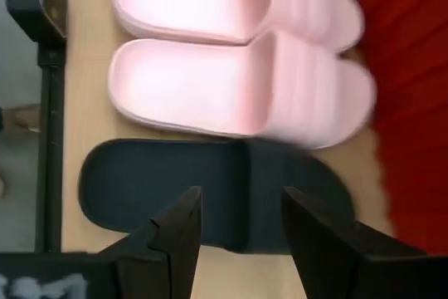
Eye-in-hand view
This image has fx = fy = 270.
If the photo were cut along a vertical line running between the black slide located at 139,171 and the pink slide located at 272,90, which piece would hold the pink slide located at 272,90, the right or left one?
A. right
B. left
A.

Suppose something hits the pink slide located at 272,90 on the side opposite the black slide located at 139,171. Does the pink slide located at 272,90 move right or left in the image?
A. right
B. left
B.

